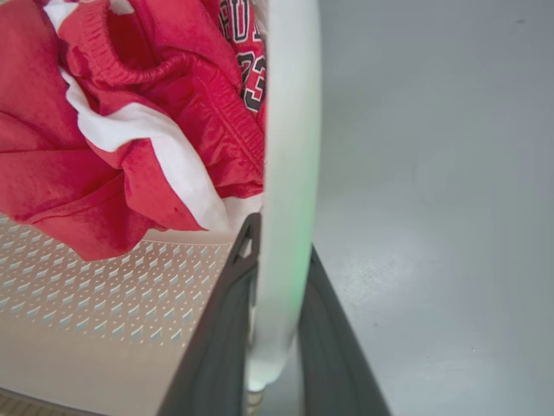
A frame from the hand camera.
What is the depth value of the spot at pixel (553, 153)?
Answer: 20.1 centimetres
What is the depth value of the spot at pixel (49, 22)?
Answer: 17.2 centimetres
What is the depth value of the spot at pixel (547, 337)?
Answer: 24.7 centimetres
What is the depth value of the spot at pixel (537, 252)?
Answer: 22.5 centimetres
